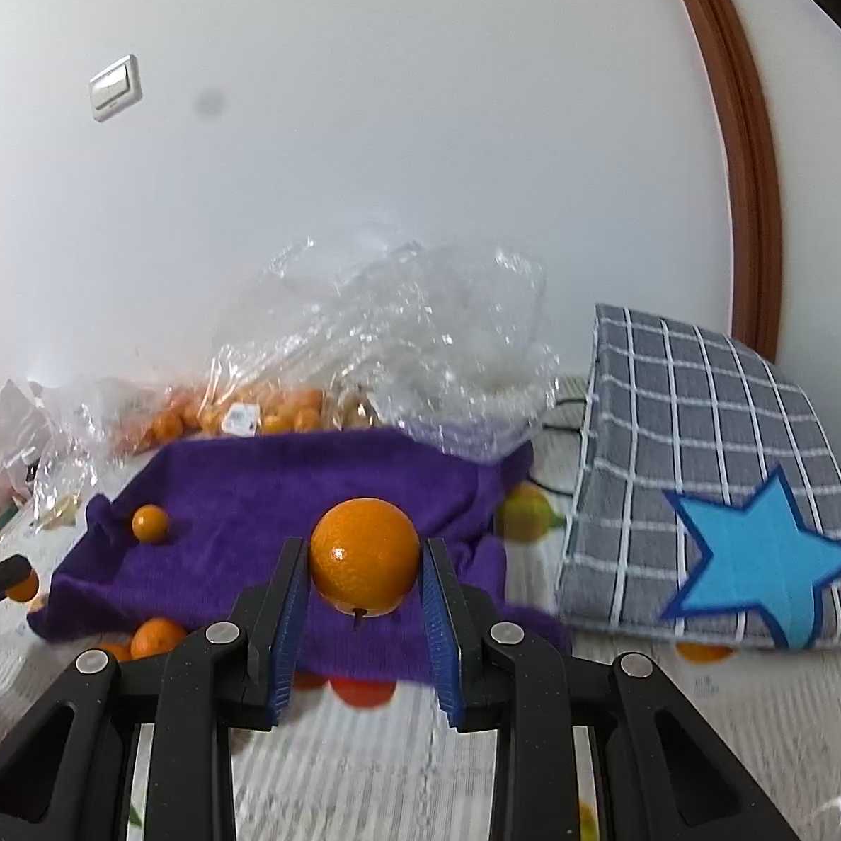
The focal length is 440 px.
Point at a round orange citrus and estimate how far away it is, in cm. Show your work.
Pixel: (365, 544)
Opposite edges: (309, 557), (419, 557)
Size in pixels = 419 − 309 = 110 px
True size ≈ 2.9 cm
Distance = focal length × true size ÷ size in pixels = 440 × 2.9 ÷ 110 = 11.6 cm
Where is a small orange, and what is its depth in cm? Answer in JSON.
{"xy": [157, 636], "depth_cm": 22.0}
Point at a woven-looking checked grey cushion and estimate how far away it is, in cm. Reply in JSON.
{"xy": [688, 413], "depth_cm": 28.5}
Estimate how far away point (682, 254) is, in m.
0.40
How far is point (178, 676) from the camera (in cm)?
6.4
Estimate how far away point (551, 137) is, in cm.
37.3
